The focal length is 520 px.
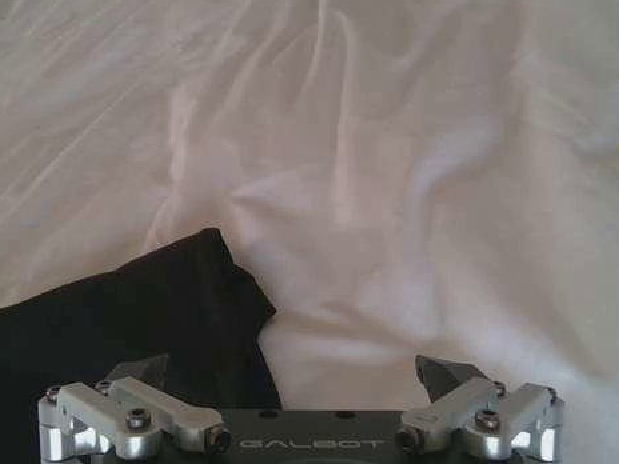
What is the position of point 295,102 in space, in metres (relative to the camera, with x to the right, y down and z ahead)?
(-0.012, -0.106, 0.430)

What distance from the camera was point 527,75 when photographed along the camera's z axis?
0.38 metres

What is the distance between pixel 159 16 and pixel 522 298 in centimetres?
56.7

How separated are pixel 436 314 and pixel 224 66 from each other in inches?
13.61

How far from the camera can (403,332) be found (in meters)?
0.27

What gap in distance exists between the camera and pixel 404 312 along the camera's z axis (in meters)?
0.28

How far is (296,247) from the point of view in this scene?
333 millimetres

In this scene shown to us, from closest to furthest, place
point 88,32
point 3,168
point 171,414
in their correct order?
point 171,414, point 3,168, point 88,32

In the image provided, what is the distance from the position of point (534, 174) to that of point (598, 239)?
0.196ft

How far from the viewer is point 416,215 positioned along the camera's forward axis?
12.64 inches

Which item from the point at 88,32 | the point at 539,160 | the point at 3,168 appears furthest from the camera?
the point at 88,32

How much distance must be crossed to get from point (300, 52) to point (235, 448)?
0.42 meters

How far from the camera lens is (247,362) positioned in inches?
10.71

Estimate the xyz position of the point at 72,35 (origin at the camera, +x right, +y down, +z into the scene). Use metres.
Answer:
(-0.314, -0.262, 0.675)

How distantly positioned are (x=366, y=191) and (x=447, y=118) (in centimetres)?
8.3

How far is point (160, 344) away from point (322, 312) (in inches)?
3.64

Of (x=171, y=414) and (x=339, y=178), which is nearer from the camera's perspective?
(x=171, y=414)

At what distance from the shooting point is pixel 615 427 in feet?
0.69

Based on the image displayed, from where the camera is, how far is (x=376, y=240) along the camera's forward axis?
31.8 cm

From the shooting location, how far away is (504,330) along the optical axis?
0.833ft

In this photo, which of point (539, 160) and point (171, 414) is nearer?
point (171, 414)

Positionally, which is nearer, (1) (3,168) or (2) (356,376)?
(2) (356,376)

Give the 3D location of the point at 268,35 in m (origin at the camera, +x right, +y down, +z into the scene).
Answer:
(-0.041, -0.196, 0.523)
